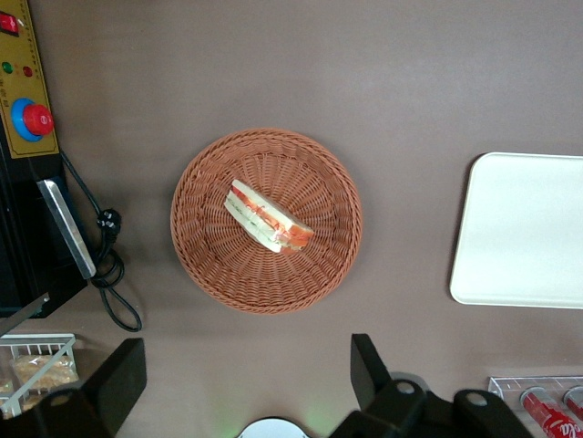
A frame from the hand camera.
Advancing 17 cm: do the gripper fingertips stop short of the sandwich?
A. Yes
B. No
A
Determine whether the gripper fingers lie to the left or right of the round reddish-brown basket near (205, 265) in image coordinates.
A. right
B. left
A
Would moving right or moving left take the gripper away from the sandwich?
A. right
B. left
A
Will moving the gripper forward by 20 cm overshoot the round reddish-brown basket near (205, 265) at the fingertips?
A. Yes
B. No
B
